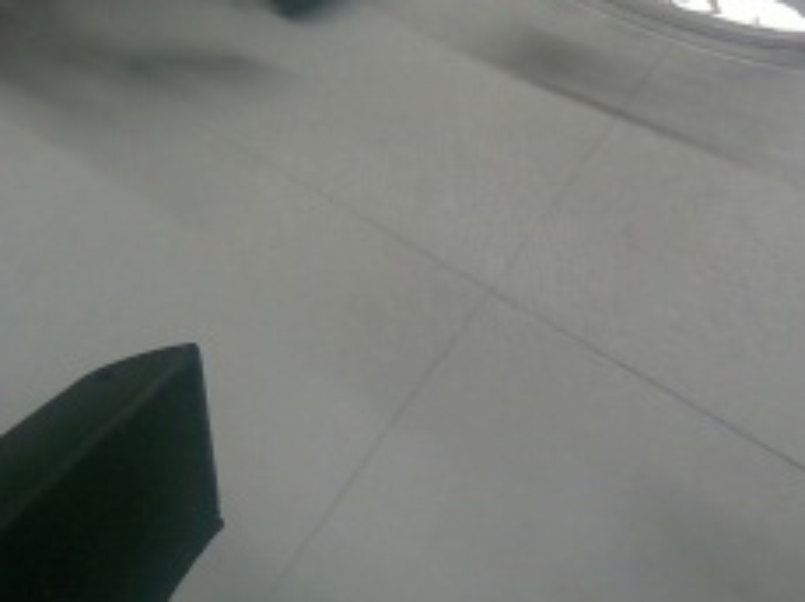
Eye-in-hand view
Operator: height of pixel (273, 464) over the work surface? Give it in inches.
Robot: 0.0
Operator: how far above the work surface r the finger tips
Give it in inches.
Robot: 2.2
